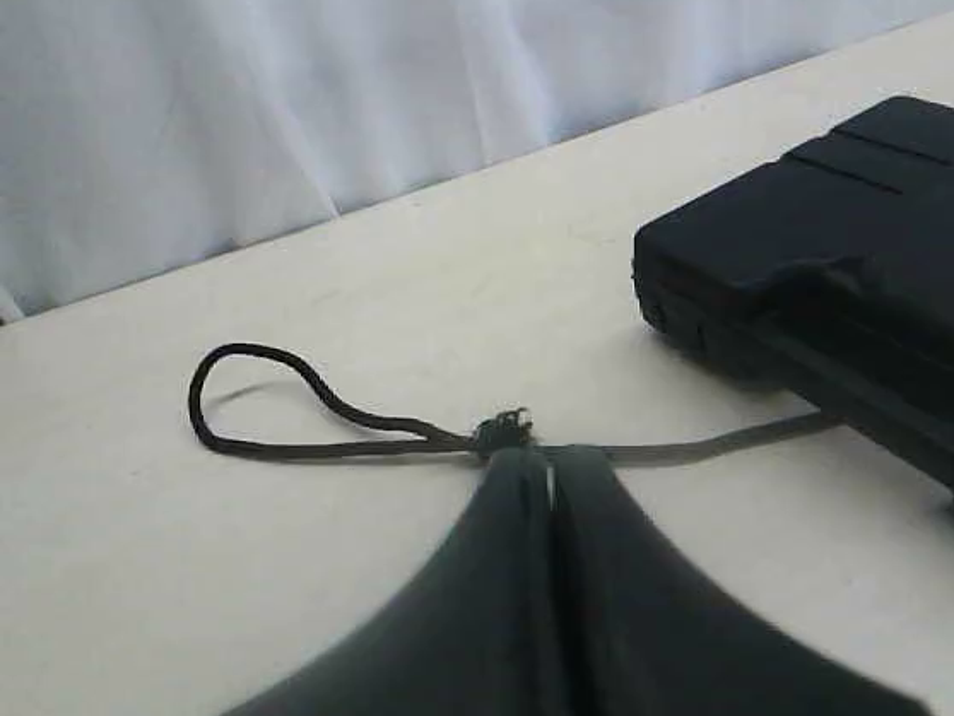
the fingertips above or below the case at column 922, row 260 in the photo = Below
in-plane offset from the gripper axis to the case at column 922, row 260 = Right by 6.3 in, down by 1.2 in
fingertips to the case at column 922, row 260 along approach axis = 9.8 in
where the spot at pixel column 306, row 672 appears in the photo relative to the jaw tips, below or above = Below
